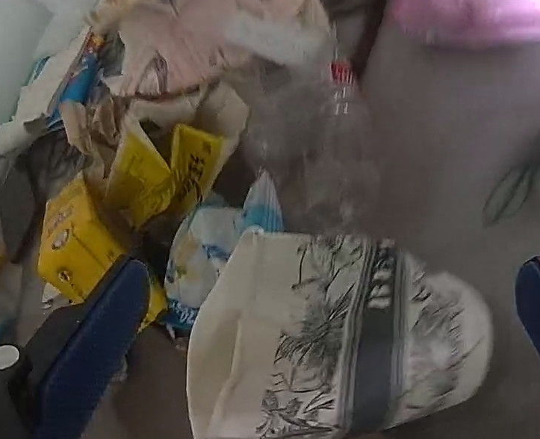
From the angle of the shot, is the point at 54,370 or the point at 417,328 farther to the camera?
the point at 417,328

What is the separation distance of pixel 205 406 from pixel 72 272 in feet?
0.31

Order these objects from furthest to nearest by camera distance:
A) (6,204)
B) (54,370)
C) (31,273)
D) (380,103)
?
(6,204) → (31,273) → (380,103) → (54,370)

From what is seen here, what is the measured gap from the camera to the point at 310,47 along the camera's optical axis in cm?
15.9

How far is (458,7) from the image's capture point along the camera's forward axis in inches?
6.63

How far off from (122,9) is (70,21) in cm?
47.4

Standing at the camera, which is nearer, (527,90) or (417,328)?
(417,328)

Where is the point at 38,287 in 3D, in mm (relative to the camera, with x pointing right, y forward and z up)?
(-228, 411, -75)

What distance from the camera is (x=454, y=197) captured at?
7.04 inches

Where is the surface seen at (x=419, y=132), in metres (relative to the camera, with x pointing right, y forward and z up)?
(0.068, 0.199, 0.039)

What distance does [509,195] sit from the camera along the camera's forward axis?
0.535 feet

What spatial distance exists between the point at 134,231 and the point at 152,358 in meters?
0.08

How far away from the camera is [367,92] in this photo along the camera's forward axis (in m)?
0.23

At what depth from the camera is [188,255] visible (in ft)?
0.61

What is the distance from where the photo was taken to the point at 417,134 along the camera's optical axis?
200mm

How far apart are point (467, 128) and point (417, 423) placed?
0.13 metres

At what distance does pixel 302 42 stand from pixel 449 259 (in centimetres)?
10.1

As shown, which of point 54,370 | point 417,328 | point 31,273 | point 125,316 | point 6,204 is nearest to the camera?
point 54,370

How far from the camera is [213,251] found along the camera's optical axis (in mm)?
171

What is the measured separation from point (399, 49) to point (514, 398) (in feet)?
0.58

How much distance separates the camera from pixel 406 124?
0.672ft

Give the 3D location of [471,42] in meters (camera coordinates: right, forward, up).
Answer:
(0.090, 0.180, 0.078)
